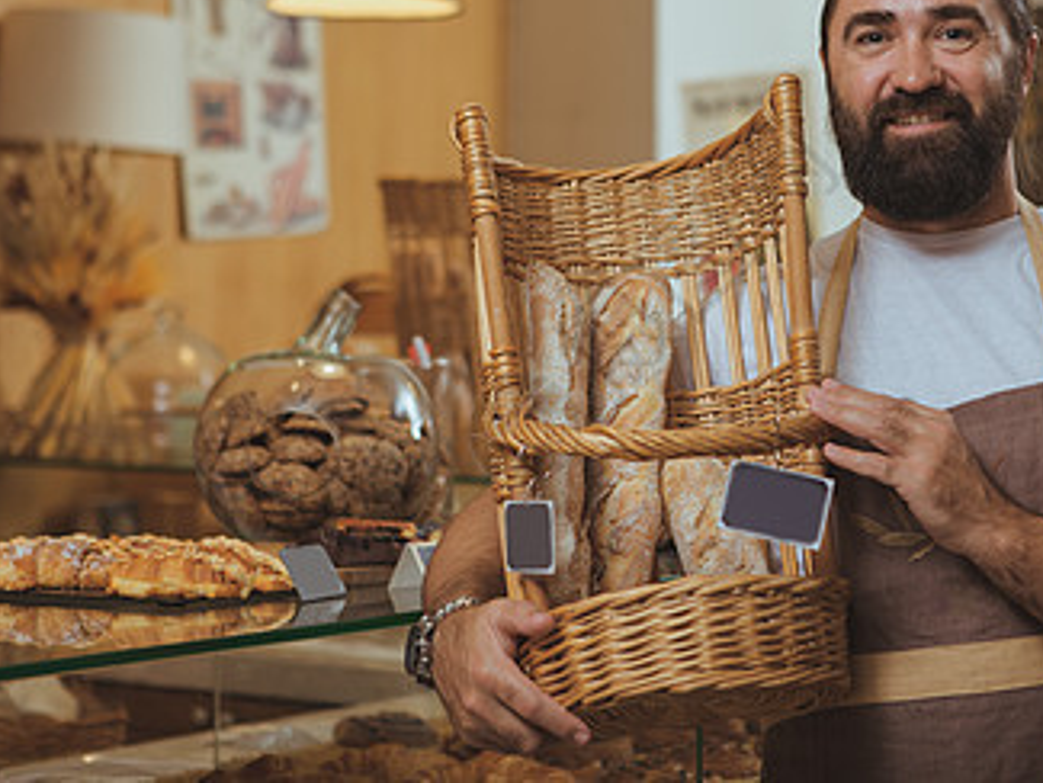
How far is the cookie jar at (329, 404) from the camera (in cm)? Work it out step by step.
Edges: (326, 299), (326, 538)
Real size ≈ 25.9 cm
Size in the image = 538 − 299 = 239 px
Focal length ≈ 2030 px
Depth = focal length × real size / size in the image = 2030 × 25.9 / 239 = 220.0 cm
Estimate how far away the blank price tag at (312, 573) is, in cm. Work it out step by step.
Edges: (301, 545), (325, 602)
Real size ≈ 5.7 cm
Size in the image = √((325 − 301)² + (602 − 545)²) = 62 px
Depth = focal length × real size / size in the image = 2030 × 5.7 / 62 = 186.6 cm
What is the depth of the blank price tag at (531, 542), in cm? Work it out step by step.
Edges: (527, 499), (527, 576)
Real size ≈ 5.8 cm
Size in the image = 576 − 499 = 77 px
Depth = focal length × real size / size in the image = 2030 × 5.8 / 77 = 152.9 cm
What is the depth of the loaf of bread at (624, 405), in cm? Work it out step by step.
Edges: (632, 273), (628, 589)
Real size ≈ 25.4 cm
Size in the image = √((632 − 628)² + (589 − 273)²) = 316 px
Depth = focal length × real size / size in the image = 2030 × 25.4 / 316 = 163.2 cm
